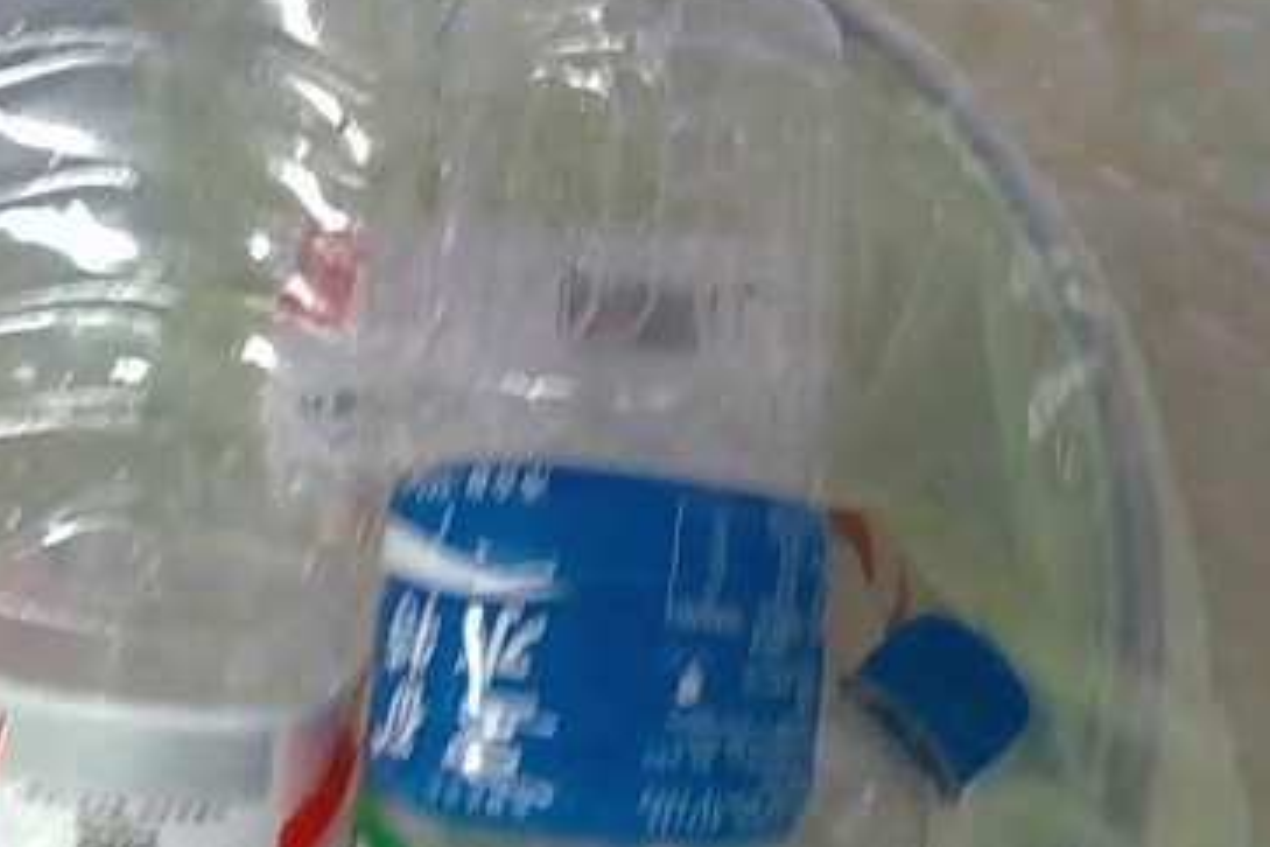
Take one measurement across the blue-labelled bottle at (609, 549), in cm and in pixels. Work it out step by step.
Actual span ≈ 6.0 cm
Opposite edges: (386, 538), (826, 561)
Span in pixels = √((826 - 386)² + (561 - 538)²) = 441 px
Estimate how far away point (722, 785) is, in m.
0.172
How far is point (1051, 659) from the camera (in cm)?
16.9
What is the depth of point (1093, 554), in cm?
16.9
